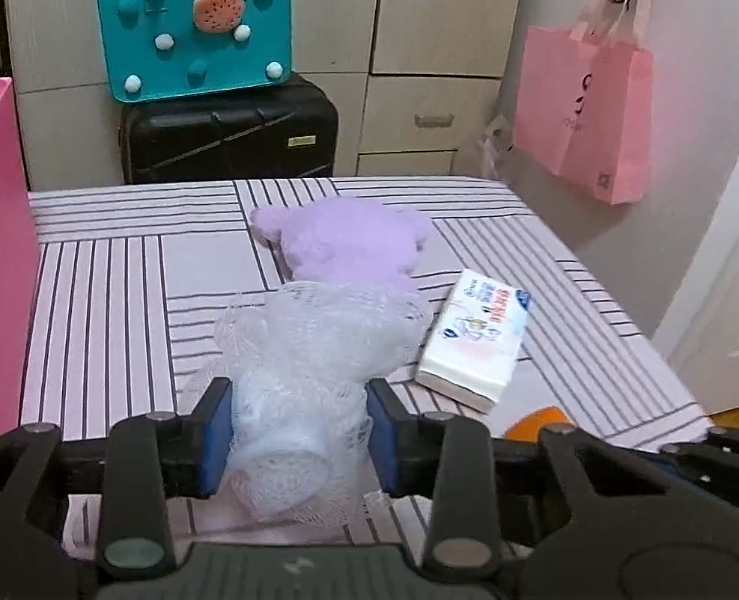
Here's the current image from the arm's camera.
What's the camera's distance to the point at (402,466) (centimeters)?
About 11.2 centimeters

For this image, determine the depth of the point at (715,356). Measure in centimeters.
About 99.2 centimeters

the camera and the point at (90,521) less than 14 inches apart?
Yes

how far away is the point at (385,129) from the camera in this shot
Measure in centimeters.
About 119.7 centimeters

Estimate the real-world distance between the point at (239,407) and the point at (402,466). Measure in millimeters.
About 49 millimeters

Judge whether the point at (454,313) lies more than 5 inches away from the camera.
Yes

